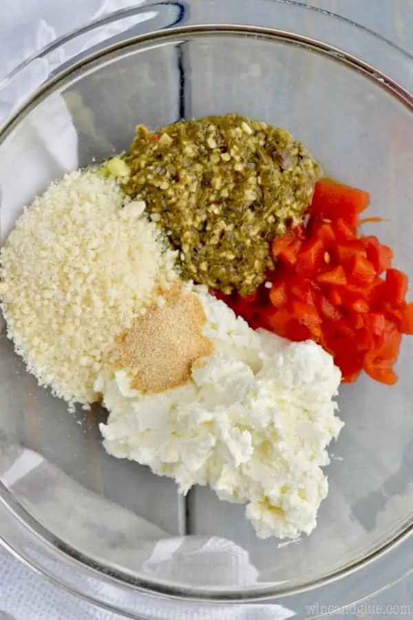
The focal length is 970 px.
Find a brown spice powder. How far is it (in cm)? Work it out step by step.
Pixel: (164, 344)
Edge pixels: (133, 386), (197, 298)
Size in the image = √((197 − 133)² + (386 − 298)²) = 109 px
Real size ≈ 4.5 cm
Depth = focal length × real size ÷ size in the image = 970 × 4.5 ÷ 109 = 40.0 cm
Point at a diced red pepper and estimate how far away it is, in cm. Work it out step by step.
Pixel: (339, 201)
Edge pixels: (312, 197), (367, 206)
Size in the image = √((367 − 312)² + (206 − 197)²) = 56 px
Real size ≈ 2.5 cm
Depth = focal length × real size ÷ size in the image = 970 × 2.5 ÷ 56 = 43.3 cm
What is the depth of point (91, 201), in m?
0.40
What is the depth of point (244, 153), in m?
0.40
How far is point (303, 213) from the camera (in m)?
0.42
